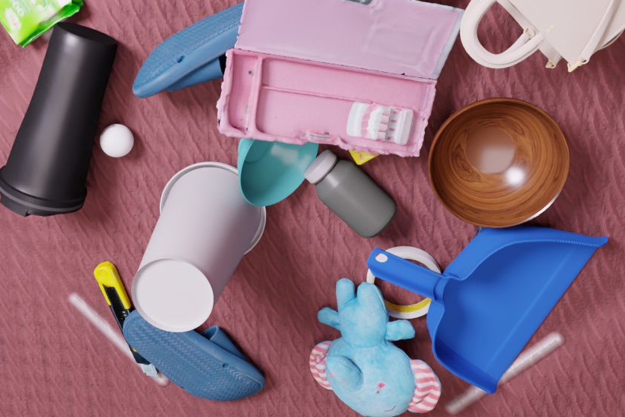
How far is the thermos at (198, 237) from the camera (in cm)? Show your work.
Edges: (235, 168), (140, 315)
Actual span parallel to the image plane ≈ 19.5 cm
Apparent span = sqrt((235 - 140)^2 + (315 - 168)^2) = 175 px
Focal length ≈ 690 px
Depth = focal length * actual span / apparent span = 690 * 19.5 / 175 = 76.9 cm
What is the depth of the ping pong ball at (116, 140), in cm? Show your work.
Edges: (99, 140), (134, 140)
Actual span parallel to the image plane ≈ 4.3 cm
Apparent span = 134 - 99 = 35 px
Depth = focal length * actual span / apparent span = 690 * 4.3 / 35 = 84.8 cm
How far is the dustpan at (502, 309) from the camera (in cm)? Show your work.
Edges: (369, 256), (592, 256)
Actual span parallel to the image plane ≈ 26.4 cm
Apparent span = 592 - 369 = 223 px
Depth = focal length * actual span / apparent span = 690 * 26.4 / 223 = 81.7 cm
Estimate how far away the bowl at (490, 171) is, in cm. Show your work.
Edges: (427, 163), (570, 163)
Actual span parallel to the image plane ≈ 15.9 cm
Apparent span = 570 - 427 = 143 px
Depth = focal length * actual span / apparent span = 690 * 15.9 / 143 = 76.7 cm
